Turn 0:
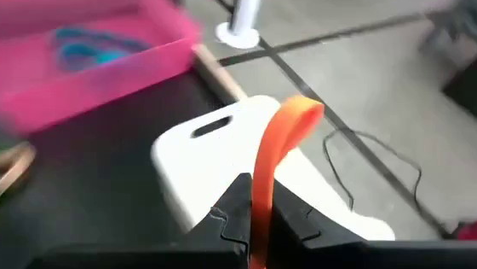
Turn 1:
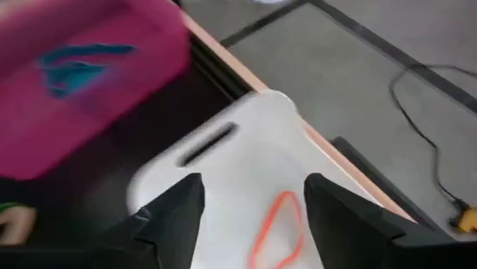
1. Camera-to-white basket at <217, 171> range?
0.244 m
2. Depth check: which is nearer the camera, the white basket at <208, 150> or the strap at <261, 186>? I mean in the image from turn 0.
the strap
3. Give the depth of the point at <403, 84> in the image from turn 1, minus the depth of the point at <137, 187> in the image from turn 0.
1.048 m
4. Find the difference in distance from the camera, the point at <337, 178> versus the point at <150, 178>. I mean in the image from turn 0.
1.125 m
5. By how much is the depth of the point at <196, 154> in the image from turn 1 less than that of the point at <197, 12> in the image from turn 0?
1.824 m
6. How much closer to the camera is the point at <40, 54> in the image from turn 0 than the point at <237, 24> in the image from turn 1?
1.269 m
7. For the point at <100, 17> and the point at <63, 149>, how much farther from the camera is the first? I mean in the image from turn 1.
0.108 m
